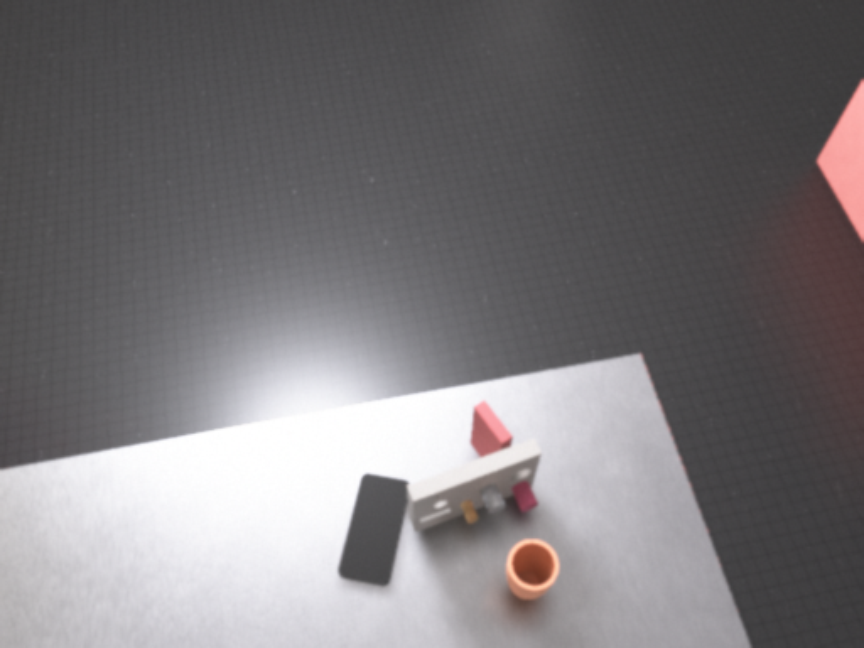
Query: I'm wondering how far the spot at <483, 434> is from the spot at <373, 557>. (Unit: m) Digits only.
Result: 0.213
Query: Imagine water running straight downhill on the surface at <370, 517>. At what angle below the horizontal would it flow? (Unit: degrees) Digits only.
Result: 0
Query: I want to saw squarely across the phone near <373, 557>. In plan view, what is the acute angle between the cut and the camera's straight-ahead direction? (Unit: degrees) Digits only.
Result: 79
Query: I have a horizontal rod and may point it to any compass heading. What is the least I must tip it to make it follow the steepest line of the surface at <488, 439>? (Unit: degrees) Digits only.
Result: 89
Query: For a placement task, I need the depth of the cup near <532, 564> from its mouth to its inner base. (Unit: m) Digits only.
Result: 0.088
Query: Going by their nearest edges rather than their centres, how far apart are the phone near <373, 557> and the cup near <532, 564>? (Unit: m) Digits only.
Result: 0.147
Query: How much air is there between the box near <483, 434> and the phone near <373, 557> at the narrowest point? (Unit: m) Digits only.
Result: 0.103
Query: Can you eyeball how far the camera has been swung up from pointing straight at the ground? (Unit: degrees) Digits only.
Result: 31
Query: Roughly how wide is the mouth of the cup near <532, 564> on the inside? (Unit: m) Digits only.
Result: 0.052
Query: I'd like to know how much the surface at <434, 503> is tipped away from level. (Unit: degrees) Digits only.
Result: 90
